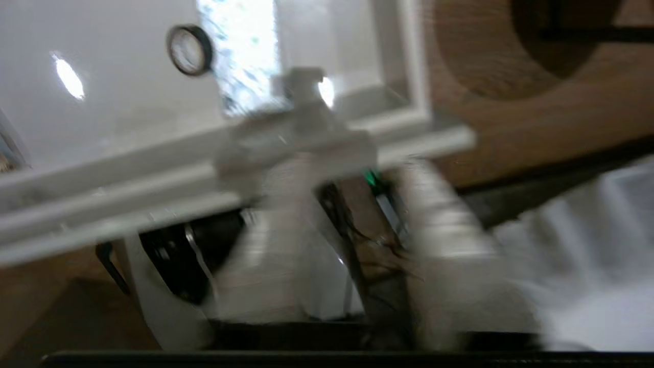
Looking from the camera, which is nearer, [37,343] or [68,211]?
[68,211]

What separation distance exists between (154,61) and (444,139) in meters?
0.40

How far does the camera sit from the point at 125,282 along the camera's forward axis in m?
0.82

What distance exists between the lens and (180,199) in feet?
1.12

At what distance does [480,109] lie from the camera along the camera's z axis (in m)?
0.94

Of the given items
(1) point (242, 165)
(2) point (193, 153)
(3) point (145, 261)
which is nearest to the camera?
(1) point (242, 165)

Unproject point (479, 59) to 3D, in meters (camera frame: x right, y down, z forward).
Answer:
(0.398, -0.337, 0.874)

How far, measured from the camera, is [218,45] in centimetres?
42.8

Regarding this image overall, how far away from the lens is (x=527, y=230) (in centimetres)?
70.6

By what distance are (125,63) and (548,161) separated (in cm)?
113.8

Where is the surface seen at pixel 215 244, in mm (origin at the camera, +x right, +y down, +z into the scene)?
(-275, 140, 797)

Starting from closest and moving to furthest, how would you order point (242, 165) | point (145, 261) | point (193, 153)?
1. point (242, 165)
2. point (193, 153)
3. point (145, 261)

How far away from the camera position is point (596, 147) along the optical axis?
3.364 ft

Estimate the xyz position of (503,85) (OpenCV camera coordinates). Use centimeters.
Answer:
(48.5, -28.0, 91.5)

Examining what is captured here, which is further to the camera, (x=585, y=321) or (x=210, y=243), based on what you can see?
(x=210, y=243)

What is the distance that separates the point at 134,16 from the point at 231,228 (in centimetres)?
48.3

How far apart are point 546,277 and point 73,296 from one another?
4.375 ft

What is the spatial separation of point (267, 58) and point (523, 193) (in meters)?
0.79

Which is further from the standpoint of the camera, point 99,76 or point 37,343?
point 37,343

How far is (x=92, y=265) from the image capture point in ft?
3.48

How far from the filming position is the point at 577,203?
2.377 ft

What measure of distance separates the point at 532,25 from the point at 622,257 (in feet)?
1.99

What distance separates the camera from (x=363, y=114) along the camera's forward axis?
1.385 ft
